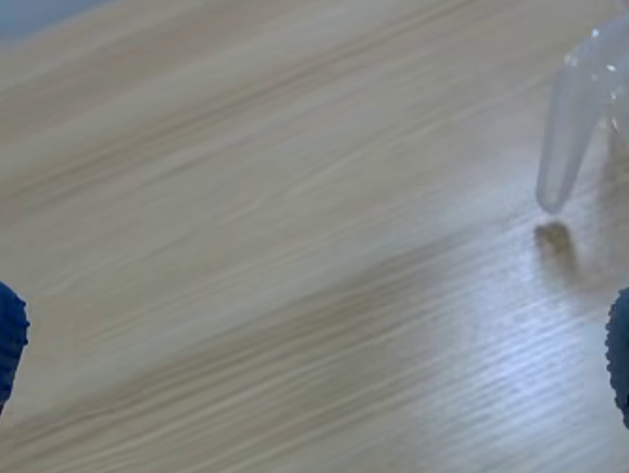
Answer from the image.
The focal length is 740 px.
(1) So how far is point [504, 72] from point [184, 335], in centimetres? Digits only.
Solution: 25.7
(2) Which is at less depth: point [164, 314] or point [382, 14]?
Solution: point [164, 314]
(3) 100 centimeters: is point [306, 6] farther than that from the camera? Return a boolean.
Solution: false
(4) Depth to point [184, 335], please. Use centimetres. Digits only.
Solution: 38.7
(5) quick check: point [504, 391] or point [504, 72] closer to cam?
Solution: point [504, 391]
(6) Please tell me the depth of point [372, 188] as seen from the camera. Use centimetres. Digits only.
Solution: 43.0
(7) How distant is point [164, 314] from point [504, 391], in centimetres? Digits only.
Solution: 18.2
